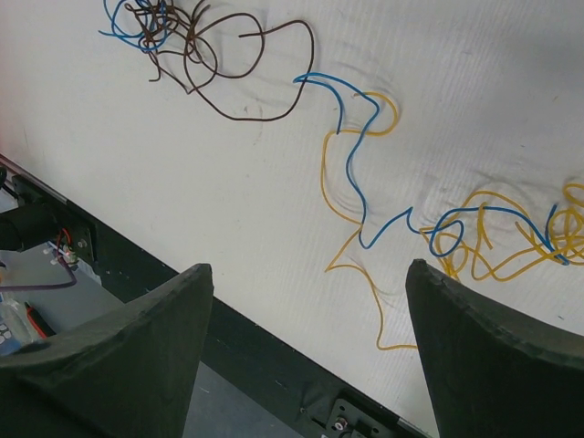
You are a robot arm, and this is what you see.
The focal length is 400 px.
- So how much further back is point (181, 108) than point (526, 291), then, in centimeters? No need to be exact.
= 12
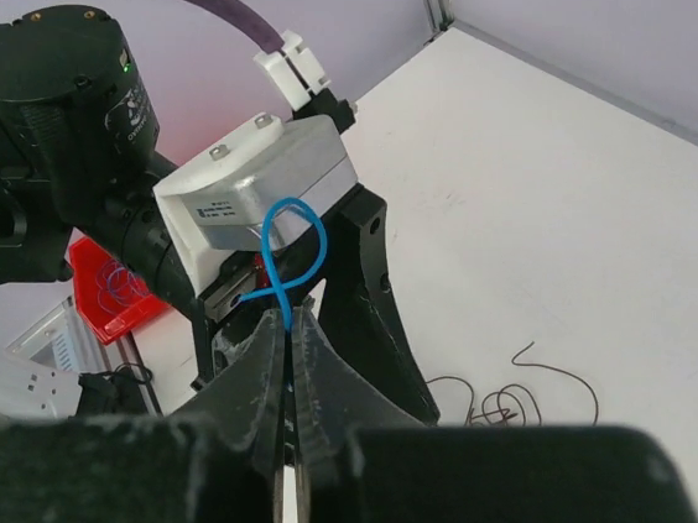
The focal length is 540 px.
- So how much further back is point (348, 72) than point (123, 111), then, in centimeters? No need to be exact.
= 73
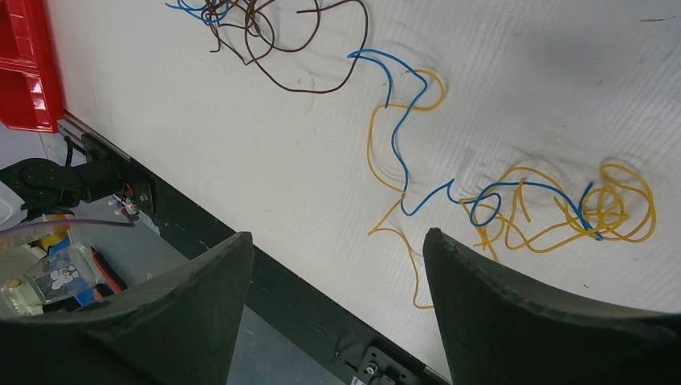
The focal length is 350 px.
- So how much further back is point (95, 251) than point (380, 184), then, in centimeters? No need to be exact.
= 53
